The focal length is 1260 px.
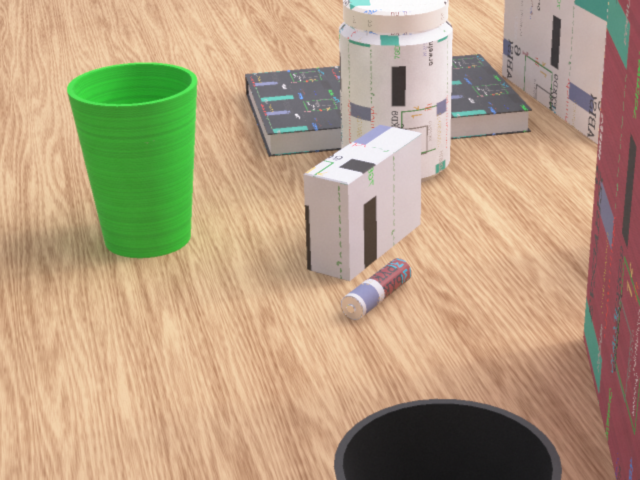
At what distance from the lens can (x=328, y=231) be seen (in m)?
0.693

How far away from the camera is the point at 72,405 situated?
59.8cm

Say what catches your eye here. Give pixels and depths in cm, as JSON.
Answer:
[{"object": "jar", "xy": [398, 73], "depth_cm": 77.4}, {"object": "box", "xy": [362, 201], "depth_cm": 69.1}]

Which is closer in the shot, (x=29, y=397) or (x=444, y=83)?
(x=29, y=397)

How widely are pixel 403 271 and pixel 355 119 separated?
5.91 inches

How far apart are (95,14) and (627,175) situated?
77.8 centimetres

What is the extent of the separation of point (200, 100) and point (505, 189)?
27.7 cm

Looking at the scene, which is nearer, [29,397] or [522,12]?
[29,397]

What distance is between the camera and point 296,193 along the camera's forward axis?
0.808 metres

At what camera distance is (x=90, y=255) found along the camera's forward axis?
0.738m

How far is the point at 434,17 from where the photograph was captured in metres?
0.770

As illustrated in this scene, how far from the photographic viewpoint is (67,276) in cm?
71.6

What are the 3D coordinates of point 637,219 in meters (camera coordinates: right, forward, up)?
(0.123, 0.487, 0.008)

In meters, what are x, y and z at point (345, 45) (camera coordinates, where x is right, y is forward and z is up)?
(0.016, 0.787, 0.122)

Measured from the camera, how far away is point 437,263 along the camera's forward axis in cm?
71.7

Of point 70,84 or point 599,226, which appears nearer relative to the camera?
point 599,226

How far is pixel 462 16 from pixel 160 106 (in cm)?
52.6

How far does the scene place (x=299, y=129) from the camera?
862 mm
